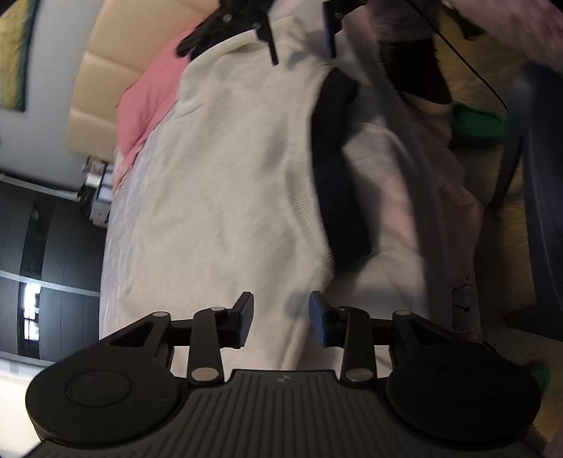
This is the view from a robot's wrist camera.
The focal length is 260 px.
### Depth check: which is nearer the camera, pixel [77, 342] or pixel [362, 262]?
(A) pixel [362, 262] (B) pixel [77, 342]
A

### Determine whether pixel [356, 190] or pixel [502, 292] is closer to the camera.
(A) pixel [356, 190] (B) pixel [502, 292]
A

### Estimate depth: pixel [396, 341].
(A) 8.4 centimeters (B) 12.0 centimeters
A

